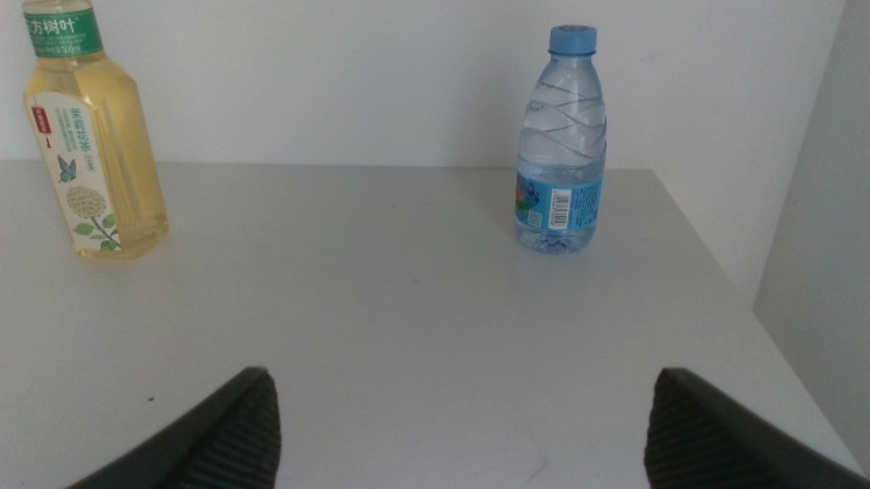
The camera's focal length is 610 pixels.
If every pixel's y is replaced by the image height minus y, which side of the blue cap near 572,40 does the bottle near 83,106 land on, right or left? left
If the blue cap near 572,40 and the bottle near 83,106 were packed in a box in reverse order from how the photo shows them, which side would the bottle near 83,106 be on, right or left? right
